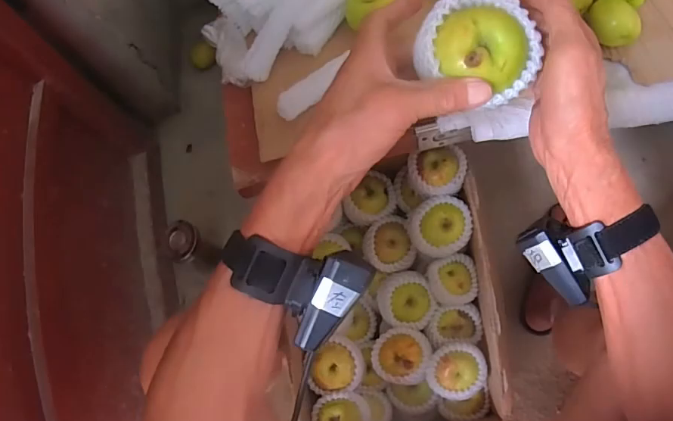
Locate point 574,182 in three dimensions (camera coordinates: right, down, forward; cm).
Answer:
(15.1, -2.4, 27.4)

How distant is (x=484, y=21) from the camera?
11.20 inches

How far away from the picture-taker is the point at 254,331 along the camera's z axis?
0.962 ft

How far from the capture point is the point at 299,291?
300 mm

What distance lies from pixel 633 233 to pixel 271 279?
22.9 cm

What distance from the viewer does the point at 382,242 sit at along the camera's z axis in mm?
647

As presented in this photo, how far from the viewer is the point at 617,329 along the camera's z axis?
26.3 centimetres

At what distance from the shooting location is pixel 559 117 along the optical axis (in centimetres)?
26.7

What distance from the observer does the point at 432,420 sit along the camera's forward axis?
636mm

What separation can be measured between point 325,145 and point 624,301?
0.216m

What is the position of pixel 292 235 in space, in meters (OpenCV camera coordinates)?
(-0.028, 0.015, 0.291)

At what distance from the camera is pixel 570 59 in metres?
0.255

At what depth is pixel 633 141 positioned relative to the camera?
0.843m

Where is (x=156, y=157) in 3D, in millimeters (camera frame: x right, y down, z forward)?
(-401, -132, 978)
